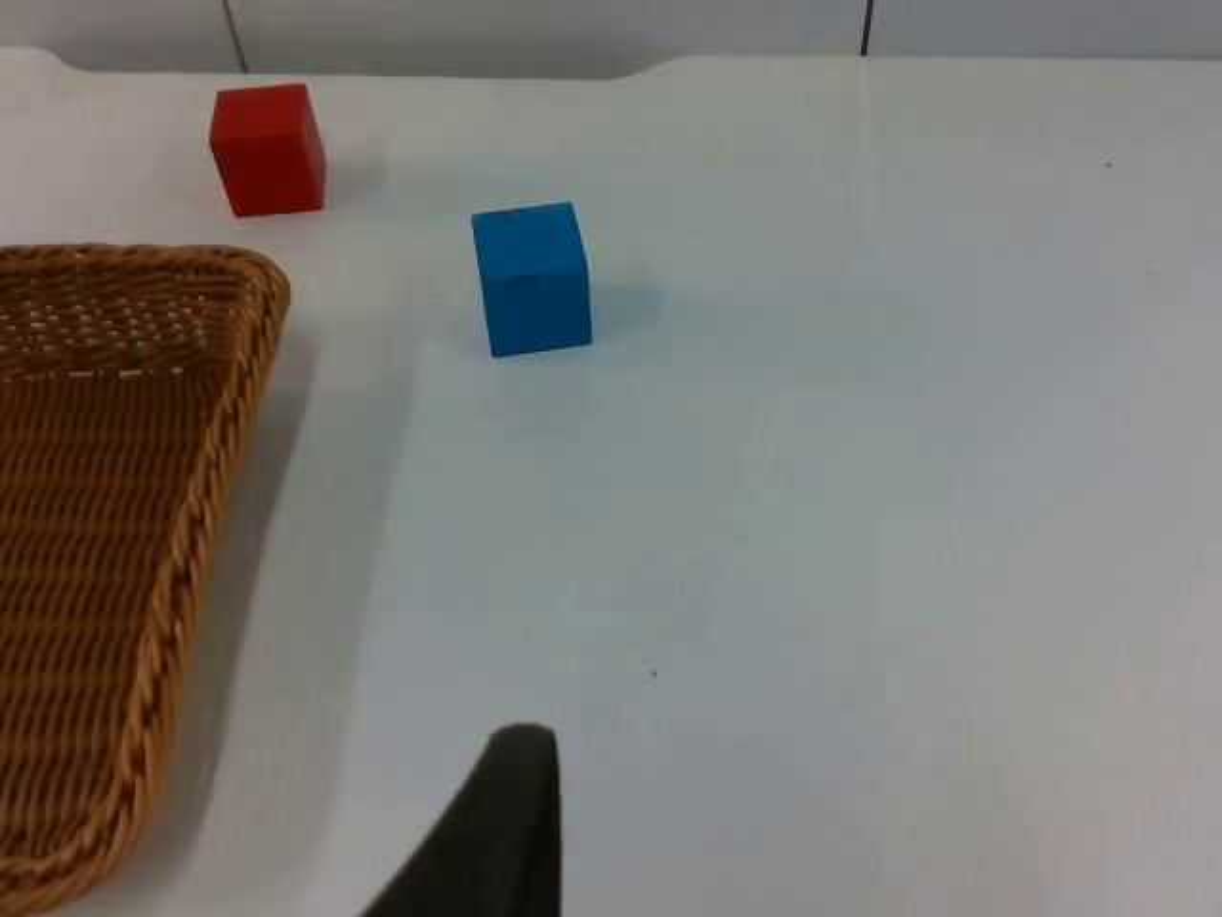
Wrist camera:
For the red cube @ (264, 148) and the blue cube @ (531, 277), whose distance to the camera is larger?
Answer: The red cube, I'd say.
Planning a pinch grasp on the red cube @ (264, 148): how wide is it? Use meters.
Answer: Probably around 0.058m.
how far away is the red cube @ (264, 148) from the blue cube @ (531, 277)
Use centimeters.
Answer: approx 18.9cm
